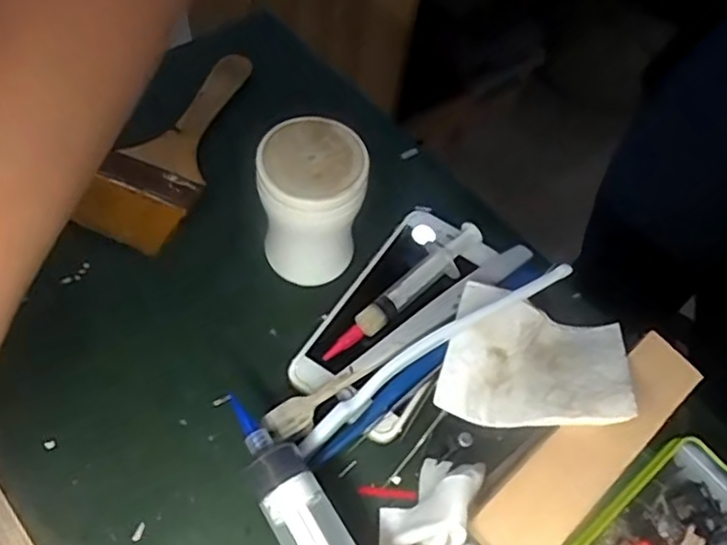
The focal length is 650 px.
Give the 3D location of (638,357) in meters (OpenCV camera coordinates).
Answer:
(0.143, 0.044, 0.337)

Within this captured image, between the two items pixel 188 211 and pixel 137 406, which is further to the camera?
pixel 188 211

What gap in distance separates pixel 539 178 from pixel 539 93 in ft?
0.58

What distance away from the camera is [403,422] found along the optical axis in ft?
1.06

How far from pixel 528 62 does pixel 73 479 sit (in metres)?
1.18

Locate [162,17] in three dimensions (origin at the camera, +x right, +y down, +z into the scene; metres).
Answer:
(-0.068, -0.086, 0.218)

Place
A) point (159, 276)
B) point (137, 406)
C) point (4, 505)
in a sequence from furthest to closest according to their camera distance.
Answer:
point (159, 276) > point (137, 406) > point (4, 505)

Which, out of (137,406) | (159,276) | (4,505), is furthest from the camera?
(159,276)

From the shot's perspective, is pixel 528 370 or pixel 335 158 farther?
pixel 528 370

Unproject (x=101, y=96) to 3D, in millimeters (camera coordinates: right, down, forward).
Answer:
(-88, -59, 217)

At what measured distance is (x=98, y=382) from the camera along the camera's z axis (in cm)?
32.8

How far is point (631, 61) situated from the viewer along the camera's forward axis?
1313mm

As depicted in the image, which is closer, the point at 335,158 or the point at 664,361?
the point at 335,158

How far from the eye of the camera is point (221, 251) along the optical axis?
37.4 centimetres

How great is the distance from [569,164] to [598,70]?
19.6 cm

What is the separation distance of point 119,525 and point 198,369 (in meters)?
0.08

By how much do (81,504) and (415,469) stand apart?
0.515ft

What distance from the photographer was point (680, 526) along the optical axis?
0.31m

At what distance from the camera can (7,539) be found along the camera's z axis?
289mm

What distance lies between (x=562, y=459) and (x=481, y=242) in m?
0.13

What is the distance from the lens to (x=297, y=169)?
301 millimetres

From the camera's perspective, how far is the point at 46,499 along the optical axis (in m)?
0.29

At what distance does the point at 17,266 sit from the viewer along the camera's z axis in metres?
0.21
